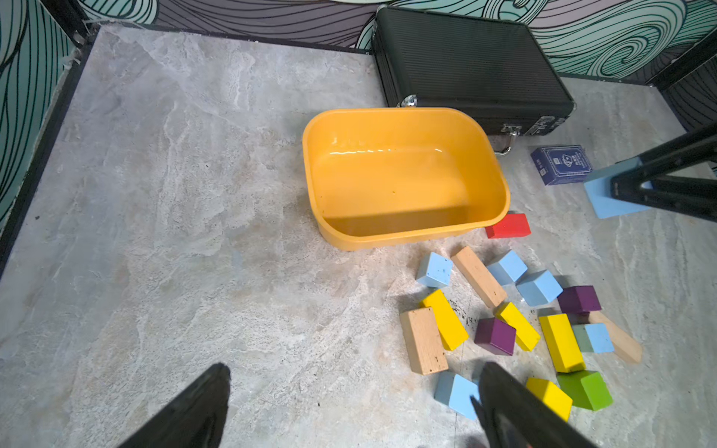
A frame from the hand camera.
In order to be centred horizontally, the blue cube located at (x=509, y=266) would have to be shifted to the left.
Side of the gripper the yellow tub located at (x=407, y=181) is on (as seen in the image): right
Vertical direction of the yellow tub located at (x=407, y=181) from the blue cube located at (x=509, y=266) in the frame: up
